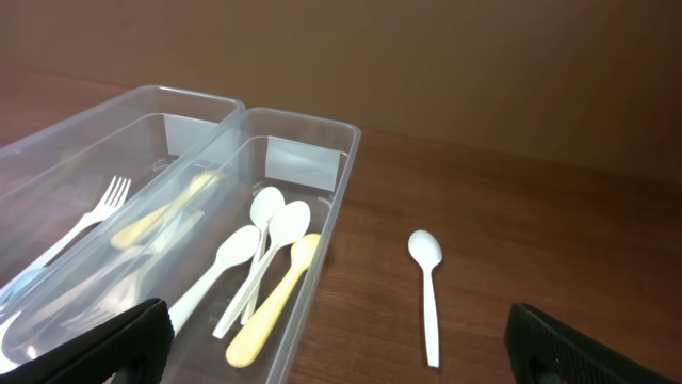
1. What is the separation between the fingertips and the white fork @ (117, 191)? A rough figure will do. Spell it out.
Thirty-nine centimetres.
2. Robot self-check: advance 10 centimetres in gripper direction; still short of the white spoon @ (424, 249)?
Yes.
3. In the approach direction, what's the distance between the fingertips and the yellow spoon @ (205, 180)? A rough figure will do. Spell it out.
Twenty-seven centimetres.
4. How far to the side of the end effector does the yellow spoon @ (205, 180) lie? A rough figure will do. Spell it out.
Fourteen centimetres to the left.
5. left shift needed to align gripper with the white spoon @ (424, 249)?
No.
